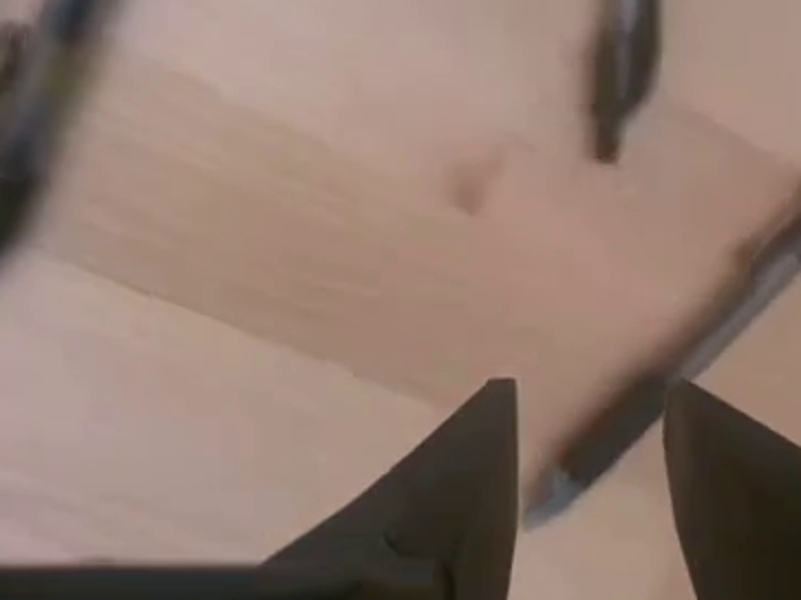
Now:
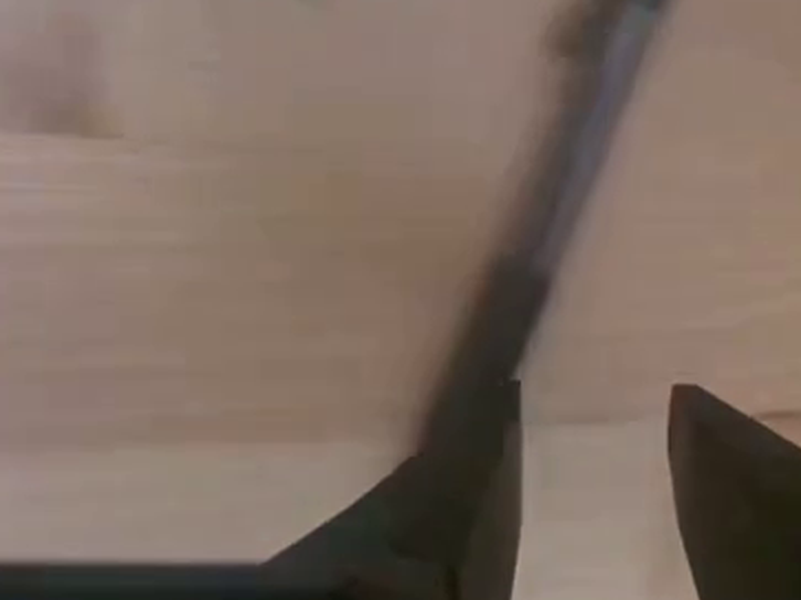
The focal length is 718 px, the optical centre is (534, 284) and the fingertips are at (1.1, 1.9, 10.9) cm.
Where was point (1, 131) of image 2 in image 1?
[431, 193]
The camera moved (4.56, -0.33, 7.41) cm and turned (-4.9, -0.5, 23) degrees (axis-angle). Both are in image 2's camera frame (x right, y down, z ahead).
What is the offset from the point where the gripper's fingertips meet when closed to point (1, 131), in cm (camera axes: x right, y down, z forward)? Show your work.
Match in image 1: (431, 193)
Lens distortion: small
Corrected for the turn = (431, 193) rotated by (4.9, 0.5, -23) degrees = (396, 179)
Parallax in x = 396 - 1 = 395 px
Pixels from centre = 396 - 534 = -138 px
Depth = (focal length · move right - pixels from centre · move ahead) / parallax = (718 · 4.56 - (-138) · 7.41) / 395 = (3274.08 - (-1022.58)) / 395 = 4296.66 / 395 = 10.9 cm
Right of the camera = (x - centre x) · depth / focal length = (1 - 534) · 10.9 / 718 = -8.1 cm
Down from the camera = (y - centre y) · depth / focal length = (131 - 284) · 10.9 / 718 = -2.3 cm
From the fingertips = (right, down, depth) - fingertips = (-8.1, -2.3, 10.9) - (1.1, 1.9, 10.9) = (-9.2, -4.2, 0.0) cm
Between the fingers? no
